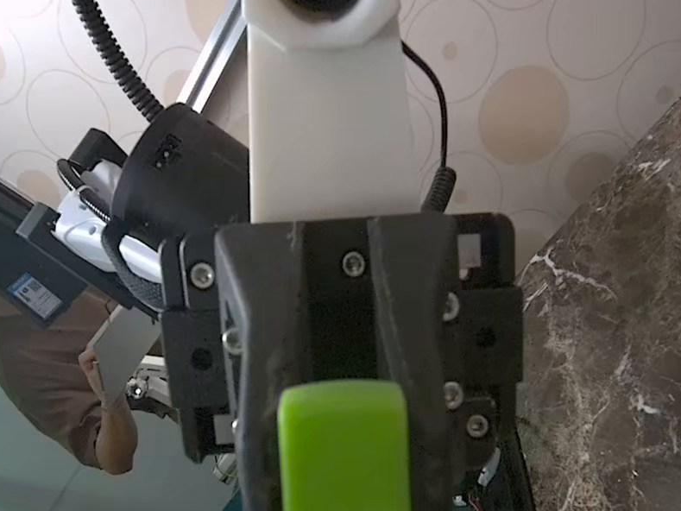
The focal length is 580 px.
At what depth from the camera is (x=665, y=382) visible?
1.272 ft

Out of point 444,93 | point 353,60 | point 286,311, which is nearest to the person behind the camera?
point 286,311

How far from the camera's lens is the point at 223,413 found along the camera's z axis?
0.564ft

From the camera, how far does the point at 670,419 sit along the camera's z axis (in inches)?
14.42

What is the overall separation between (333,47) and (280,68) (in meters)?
0.015

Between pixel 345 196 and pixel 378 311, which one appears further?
pixel 345 196

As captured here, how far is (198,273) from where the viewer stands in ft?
0.520

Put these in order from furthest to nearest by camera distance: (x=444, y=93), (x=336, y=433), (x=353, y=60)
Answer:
(x=444, y=93), (x=353, y=60), (x=336, y=433)

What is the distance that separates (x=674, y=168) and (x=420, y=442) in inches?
21.61

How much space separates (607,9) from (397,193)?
605mm

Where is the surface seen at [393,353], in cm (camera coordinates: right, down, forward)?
(1.0, 1.8, 10.9)

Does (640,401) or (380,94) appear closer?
(380,94)

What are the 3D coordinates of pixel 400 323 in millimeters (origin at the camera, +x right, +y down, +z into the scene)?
(12, 13, 116)

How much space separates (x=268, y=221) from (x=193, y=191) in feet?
0.318

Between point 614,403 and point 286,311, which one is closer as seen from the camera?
point 286,311

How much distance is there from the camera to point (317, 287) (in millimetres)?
156

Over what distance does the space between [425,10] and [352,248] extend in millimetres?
575

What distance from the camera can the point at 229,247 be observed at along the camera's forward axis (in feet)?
0.462

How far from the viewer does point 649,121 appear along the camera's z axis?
26.92 inches

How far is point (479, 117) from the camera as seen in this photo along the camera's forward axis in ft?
2.299

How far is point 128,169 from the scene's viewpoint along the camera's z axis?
235 millimetres

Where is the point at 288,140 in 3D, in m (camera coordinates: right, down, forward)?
(-0.013, -0.027, 0.157)
